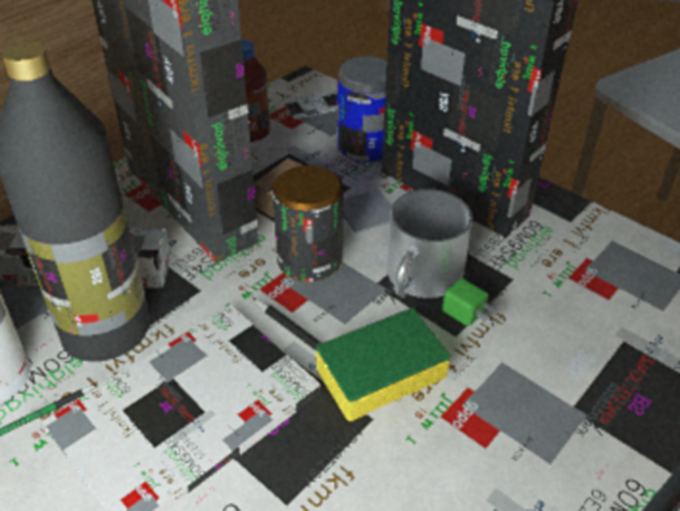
[INFO] farther from lens, the tile located at (367,210) or point (642,85): point (642,85)
[INFO] point (150,481) vs the can located at (308,221) nearer: point (150,481)
[INFO] the card located at (312,104) camera depth (metres): 1.082
[INFO] proximity winner point (185,348) vs point (262,22): point (185,348)
[INFO] camera-to-plug located at (467,302) distance (metres): 0.757
[INFO] d(the tile located at (367,210), the card located at (312,104)) (metres): 0.254
[INFO] straight-line distance the can located at (308,221) to the plug located at (467,302) (metres): 0.182
